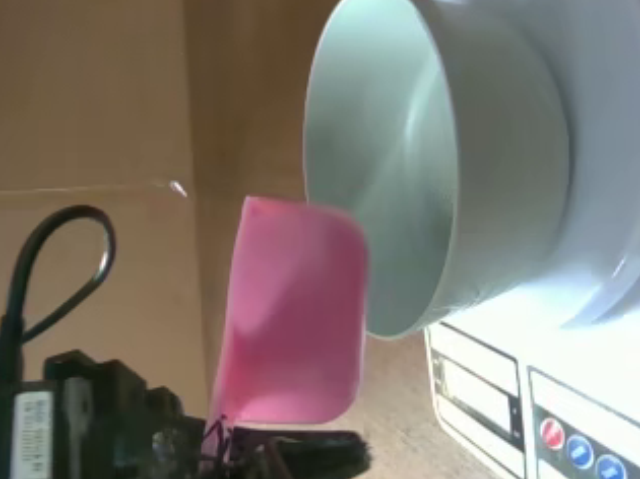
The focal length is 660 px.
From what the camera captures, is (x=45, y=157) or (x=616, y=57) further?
(x=45, y=157)

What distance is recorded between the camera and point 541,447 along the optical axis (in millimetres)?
268

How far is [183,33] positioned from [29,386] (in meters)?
0.89

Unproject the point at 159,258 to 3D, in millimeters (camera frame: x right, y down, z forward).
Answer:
(-248, 30, 995)

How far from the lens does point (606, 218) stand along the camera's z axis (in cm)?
19.8

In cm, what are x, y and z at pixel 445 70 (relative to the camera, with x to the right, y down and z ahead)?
(3.3, -4.5, 18.0)

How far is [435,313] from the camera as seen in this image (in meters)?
0.20

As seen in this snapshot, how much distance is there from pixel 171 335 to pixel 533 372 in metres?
0.83

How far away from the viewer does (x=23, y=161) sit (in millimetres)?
907

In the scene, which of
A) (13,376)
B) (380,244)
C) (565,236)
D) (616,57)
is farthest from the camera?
(380,244)

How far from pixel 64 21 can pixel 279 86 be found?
1.628ft

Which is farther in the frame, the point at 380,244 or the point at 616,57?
the point at 380,244

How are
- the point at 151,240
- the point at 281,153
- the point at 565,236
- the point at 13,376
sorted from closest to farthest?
the point at 13,376 < the point at 565,236 < the point at 281,153 < the point at 151,240

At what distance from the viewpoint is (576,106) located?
202 millimetres

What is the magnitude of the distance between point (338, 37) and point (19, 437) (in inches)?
7.06

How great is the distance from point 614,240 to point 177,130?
85.6 cm

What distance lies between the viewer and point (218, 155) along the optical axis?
841 millimetres

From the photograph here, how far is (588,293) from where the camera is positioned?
0.21m

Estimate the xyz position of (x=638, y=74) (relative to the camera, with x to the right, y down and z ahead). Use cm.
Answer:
(8.3, -4.4, 18.4)

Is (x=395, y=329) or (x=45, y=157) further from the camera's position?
(x=45, y=157)

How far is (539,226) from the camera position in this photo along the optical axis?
20.4 cm

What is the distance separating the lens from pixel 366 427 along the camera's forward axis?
0.47 meters

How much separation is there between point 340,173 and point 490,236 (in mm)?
107
